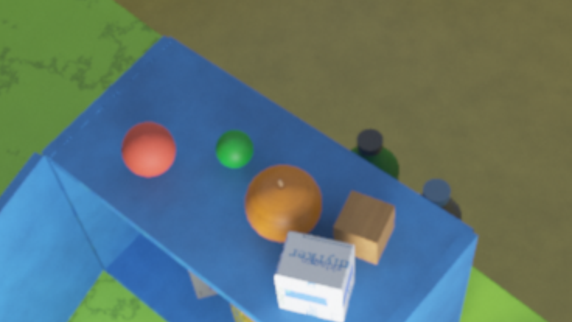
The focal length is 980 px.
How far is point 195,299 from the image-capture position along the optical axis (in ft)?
4.15

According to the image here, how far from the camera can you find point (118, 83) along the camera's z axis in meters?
1.10

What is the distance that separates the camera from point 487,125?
7.710 feet

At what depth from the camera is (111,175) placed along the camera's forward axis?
40.99 inches

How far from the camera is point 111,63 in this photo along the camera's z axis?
58.99 inches

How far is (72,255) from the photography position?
3.972 feet

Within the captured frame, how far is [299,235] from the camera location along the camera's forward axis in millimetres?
909

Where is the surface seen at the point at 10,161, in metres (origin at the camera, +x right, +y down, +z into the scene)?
(-0.407, 0.000, 1.415)

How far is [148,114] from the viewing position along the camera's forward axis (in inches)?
42.52

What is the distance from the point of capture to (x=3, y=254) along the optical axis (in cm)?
106.3
